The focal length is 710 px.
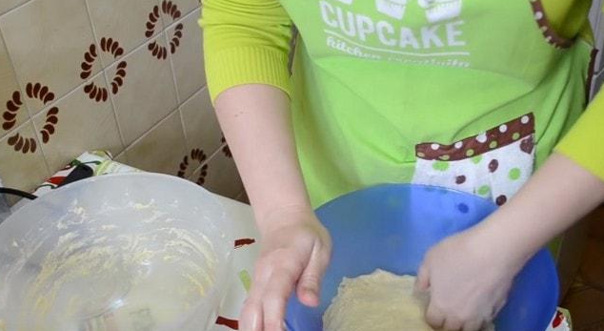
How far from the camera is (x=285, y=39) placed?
0.74m

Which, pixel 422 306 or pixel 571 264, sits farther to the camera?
pixel 571 264

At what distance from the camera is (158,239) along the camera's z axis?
32.1 inches

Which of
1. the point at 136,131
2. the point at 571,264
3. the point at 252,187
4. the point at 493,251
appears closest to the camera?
the point at 493,251

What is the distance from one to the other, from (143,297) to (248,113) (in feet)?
0.81

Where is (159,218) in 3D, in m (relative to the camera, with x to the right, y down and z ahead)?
(-0.16, 0.06, 0.82)

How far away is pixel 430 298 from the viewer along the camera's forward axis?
63cm

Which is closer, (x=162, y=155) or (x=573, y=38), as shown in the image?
(x=573, y=38)

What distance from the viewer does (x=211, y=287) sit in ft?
2.38

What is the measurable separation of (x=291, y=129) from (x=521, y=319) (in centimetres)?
27

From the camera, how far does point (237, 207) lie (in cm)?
86

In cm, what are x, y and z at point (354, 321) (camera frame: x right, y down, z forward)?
(5, 14, 66)

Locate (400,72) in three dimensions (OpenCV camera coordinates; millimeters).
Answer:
(92, -86, 664)

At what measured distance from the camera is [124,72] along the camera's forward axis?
1018mm

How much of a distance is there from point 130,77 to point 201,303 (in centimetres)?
49

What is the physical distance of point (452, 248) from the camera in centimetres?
55

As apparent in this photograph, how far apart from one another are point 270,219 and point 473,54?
225mm

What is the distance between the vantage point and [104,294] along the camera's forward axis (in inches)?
30.1

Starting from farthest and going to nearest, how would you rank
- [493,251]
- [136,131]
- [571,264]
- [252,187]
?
[571,264] → [136,131] → [252,187] → [493,251]

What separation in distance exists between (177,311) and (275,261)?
227 mm

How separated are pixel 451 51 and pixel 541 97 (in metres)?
0.12

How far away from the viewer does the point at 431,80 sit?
656 mm

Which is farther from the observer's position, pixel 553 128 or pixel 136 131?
pixel 136 131
